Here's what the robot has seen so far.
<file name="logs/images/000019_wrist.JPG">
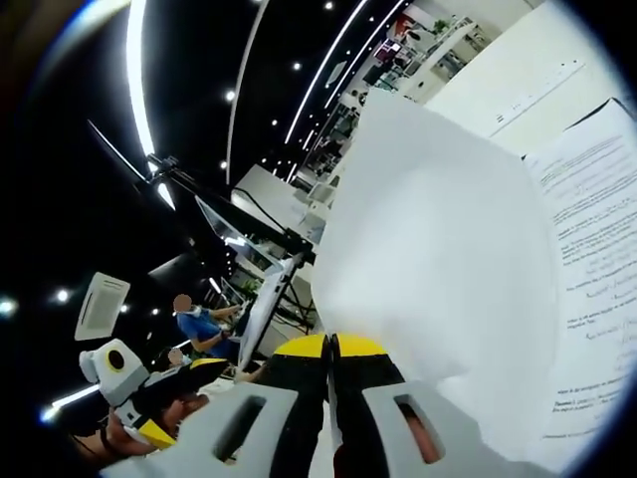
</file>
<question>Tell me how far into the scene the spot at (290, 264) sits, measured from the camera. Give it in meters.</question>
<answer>approximately 0.42 meters</answer>
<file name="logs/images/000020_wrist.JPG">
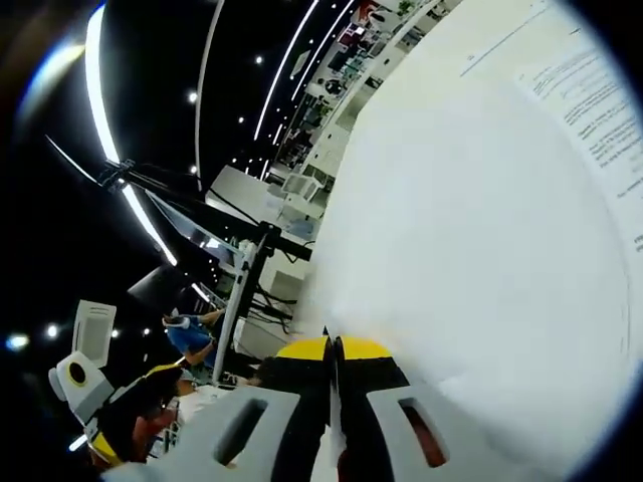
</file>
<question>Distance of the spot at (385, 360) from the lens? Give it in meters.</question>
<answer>approximately 0.08 meters</answer>
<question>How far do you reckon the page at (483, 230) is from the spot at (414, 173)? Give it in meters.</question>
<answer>approximately 0.13 meters</answer>
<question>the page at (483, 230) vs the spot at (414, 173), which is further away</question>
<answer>the spot at (414, 173)</answer>
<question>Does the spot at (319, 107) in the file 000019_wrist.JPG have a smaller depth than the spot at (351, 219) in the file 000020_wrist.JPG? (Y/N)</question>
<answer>N</answer>
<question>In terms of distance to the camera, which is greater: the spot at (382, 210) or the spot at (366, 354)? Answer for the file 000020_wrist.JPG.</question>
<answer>the spot at (382, 210)</answer>
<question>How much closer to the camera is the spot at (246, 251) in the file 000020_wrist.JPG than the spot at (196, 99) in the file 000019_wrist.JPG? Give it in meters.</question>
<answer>1.58 meters</answer>
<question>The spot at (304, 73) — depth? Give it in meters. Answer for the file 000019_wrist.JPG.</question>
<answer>approximately 3.52 meters</answer>
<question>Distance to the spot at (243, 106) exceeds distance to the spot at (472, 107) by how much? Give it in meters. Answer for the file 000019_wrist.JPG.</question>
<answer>approximately 2.65 meters</answer>
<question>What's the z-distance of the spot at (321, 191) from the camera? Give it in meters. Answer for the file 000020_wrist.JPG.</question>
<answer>approximately 3.26 meters</answer>
